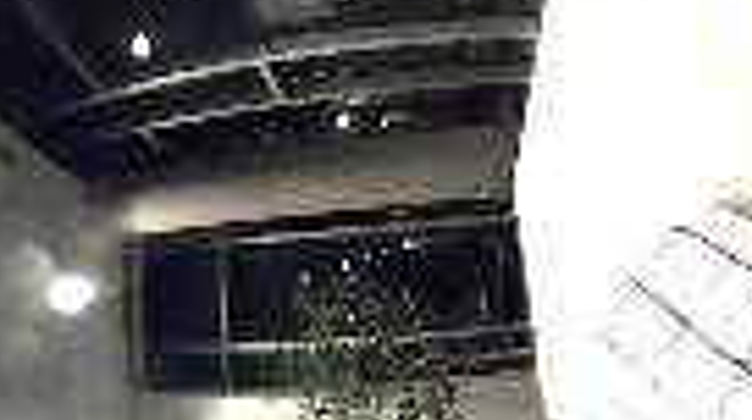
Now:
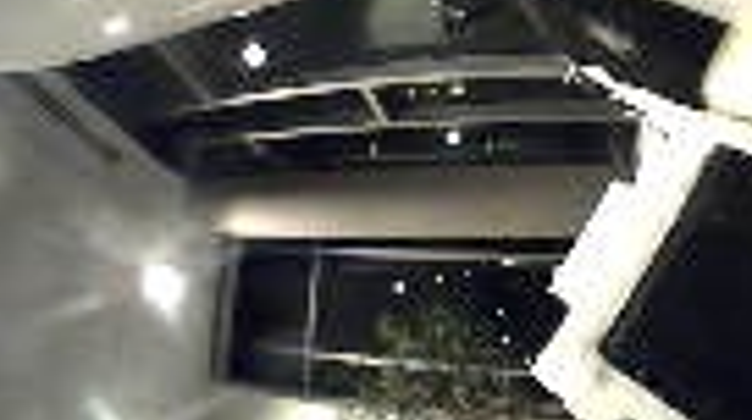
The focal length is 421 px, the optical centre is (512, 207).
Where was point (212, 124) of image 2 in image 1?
[106, 117]
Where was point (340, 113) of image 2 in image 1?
[237, 94]
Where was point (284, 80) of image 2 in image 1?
[176, 64]
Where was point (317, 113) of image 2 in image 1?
[213, 96]
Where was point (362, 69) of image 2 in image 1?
[255, 47]
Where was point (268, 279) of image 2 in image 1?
[174, 277]
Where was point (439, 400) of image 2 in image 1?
[365, 366]
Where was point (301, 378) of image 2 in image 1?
[221, 375]
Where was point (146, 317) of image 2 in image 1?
[63, 329]
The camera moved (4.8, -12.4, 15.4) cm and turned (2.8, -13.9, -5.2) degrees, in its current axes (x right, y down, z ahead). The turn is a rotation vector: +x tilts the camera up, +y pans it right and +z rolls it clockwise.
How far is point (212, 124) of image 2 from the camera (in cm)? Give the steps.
In image 1: (106, 117)
Lens distortion: too large to triangulate
Estimated depth ≈ 285.6 cm
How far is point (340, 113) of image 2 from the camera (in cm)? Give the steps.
In image 1: (237, 94)
Lens distortion: too large to triangulate
Estimated depth ≈ 273.8 cm
